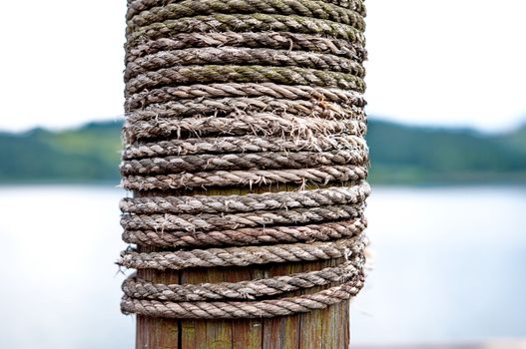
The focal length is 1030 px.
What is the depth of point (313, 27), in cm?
98.2
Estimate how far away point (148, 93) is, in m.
1.01
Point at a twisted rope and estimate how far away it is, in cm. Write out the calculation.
Pixel: (248, 201)
Endpoints: (122, 207), (367, 195)
Size in pixels = √((367 - 122)² + (207 - 195)²) = 245 px
Real size ≈ 23.0 cm
Distance = focal length × real size / size in pixels = 1030 × 23.0 / 245 = 96.7 cm
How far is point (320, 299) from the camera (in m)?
0.97
